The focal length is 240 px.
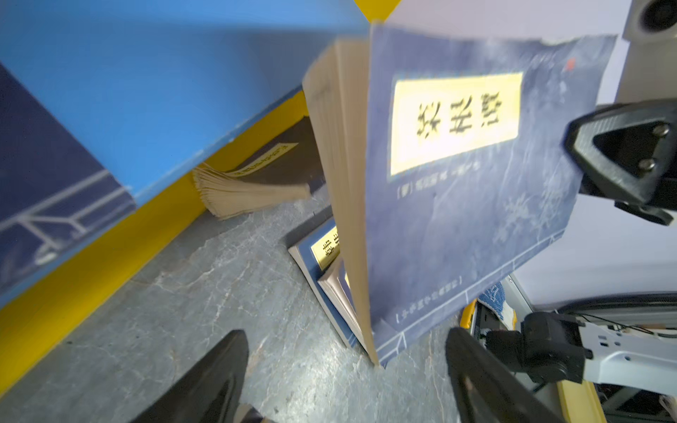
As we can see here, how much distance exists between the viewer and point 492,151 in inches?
4.40

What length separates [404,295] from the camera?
0.340ft

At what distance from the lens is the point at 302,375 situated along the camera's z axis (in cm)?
23.6

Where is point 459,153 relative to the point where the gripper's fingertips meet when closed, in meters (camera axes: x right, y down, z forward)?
(0.049, -0.072, 0.005)

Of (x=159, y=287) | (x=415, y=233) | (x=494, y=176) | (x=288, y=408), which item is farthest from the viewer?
(x=288, y=408)

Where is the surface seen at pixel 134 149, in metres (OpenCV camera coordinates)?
(-0.079, -0.021, 0.090)

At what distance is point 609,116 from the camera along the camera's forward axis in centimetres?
15.0

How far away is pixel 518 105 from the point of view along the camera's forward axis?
115 mm

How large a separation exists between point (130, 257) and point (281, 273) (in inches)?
4.99

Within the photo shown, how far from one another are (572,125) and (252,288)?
275 millimetres

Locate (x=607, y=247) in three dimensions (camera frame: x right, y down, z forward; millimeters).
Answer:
(611, 84, 546)

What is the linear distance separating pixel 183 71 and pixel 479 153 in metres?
0.143

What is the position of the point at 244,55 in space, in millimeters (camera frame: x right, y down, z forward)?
(-59, -86, 142)

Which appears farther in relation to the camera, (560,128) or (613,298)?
(613,298)

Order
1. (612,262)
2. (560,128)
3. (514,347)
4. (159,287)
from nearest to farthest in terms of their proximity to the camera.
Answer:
1. (560,128)
2. (159,287)
3. (514,347)
4. (612,262)

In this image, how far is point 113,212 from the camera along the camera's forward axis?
66 mm

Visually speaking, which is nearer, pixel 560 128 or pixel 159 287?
pixel 560 128

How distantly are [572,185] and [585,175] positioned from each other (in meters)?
0.019

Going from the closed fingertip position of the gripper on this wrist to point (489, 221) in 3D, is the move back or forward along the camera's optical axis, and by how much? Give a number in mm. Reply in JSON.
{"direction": "forward", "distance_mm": 32}

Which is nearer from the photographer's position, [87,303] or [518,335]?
[87,303]

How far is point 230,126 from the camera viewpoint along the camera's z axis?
0.395 ft

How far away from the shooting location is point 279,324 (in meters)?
0.238

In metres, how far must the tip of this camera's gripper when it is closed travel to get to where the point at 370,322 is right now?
0.014

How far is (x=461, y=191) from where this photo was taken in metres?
0.106

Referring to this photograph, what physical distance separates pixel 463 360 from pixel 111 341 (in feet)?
0.730

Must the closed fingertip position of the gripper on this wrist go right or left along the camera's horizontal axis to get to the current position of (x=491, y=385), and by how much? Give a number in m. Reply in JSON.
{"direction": "right", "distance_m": 0.043}
